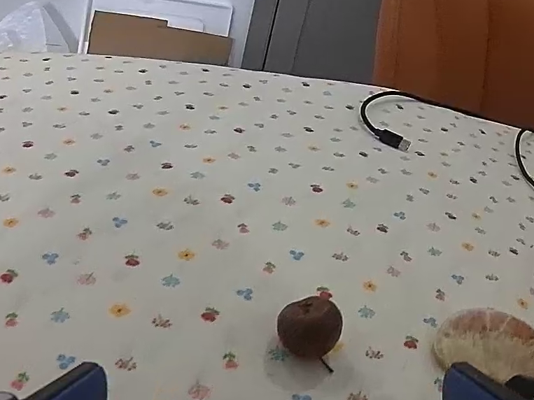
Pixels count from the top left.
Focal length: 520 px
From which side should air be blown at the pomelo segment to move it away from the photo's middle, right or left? left
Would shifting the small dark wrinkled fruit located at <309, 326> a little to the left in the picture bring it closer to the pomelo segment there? no
